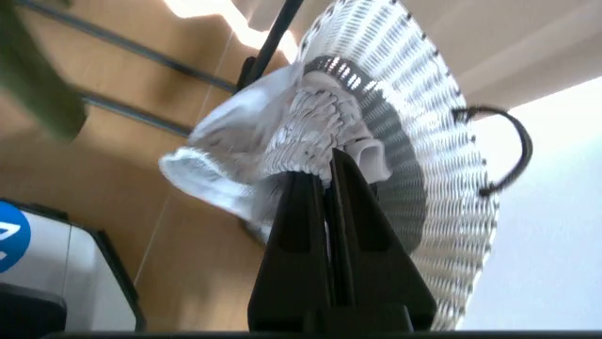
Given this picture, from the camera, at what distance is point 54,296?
40.8 cm

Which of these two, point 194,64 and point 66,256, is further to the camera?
point 194,64

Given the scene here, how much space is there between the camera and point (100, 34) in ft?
2.204

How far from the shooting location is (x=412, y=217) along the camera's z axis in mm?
629

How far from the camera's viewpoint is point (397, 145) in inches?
25.77

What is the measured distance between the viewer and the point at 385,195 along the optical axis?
71.2 cm

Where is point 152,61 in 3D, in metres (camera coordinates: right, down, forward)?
(-0.357, -0.263, 0.721)

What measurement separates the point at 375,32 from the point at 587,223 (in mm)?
604

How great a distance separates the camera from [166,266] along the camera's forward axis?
67.8cm

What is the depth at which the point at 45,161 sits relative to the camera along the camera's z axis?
61.2cm

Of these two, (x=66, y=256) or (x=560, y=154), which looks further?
(x=560, y=154)

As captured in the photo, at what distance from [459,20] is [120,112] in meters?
0.800

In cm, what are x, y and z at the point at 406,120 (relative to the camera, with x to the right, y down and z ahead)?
(21.1, -10.4, 61.2)

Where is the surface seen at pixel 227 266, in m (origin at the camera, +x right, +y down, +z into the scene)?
(-0.178, 0.228, 0.726)

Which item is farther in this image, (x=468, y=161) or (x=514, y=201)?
(x=514, y=201)

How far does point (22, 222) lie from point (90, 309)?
15.6 cm

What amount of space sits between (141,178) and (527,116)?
0.987m

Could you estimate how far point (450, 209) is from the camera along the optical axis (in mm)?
546

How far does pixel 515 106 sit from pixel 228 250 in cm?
89.6

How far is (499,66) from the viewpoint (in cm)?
82.3

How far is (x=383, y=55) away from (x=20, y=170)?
747mm
